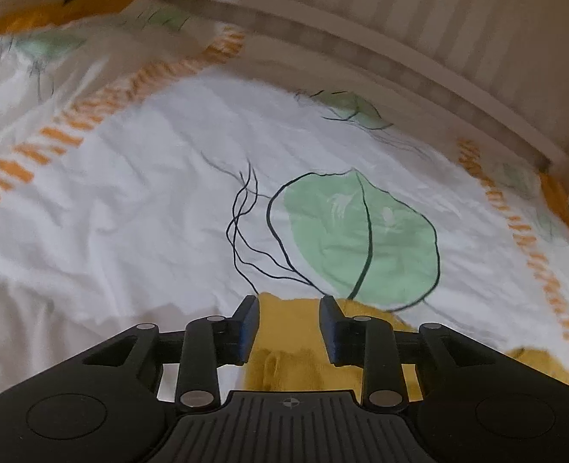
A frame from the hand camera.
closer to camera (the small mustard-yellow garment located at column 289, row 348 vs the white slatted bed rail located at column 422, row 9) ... The small mustard-yellow garment.
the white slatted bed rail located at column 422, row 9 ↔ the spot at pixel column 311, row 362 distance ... 42.8 inches.
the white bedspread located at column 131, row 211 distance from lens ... 10.8 inches.
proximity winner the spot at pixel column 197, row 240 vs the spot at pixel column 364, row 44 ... The spot at pixel column 197, row 240.
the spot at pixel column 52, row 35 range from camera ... 15.8 inches.
